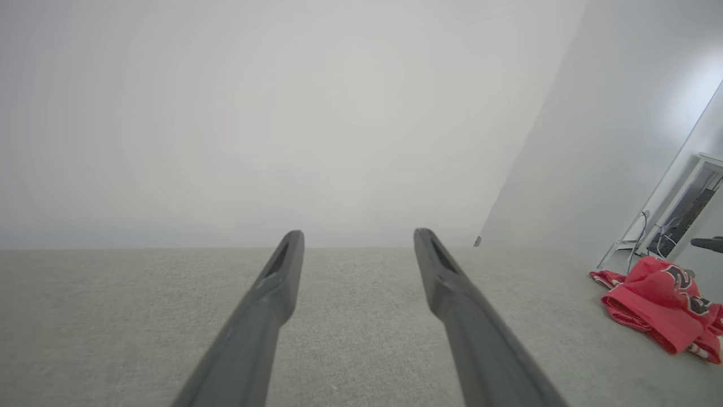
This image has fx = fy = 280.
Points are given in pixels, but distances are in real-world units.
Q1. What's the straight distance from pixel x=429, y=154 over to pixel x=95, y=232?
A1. About 58.1 cm, straight-line.

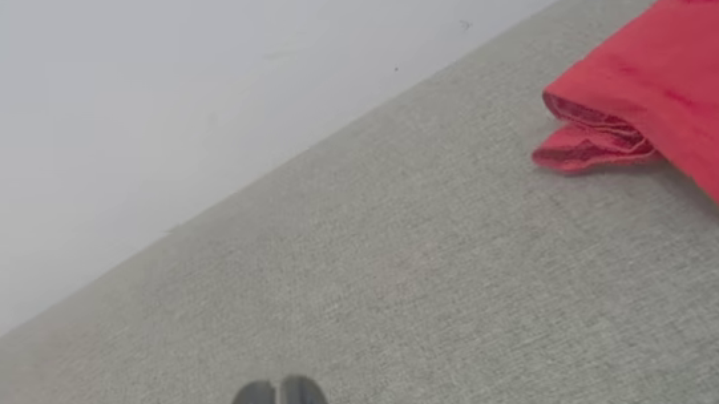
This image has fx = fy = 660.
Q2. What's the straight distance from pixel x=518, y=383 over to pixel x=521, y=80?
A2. About 19.5 cm, straight-line.

